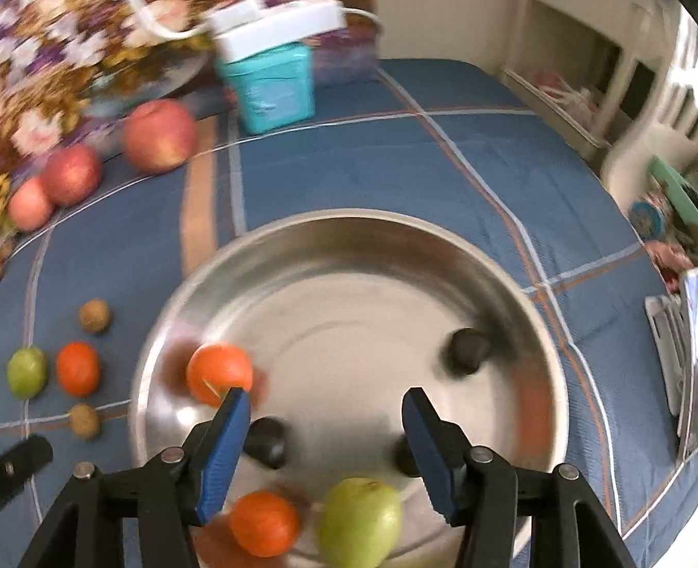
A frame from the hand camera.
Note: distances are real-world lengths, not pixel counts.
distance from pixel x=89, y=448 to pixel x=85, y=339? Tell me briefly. That's roughly 8.3 cm.
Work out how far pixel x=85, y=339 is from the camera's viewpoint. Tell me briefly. Pixel x=85, y=339 sits about 17.4 cm away.
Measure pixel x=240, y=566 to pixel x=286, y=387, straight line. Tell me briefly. Around 10.4 cm.
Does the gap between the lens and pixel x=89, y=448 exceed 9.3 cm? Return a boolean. True
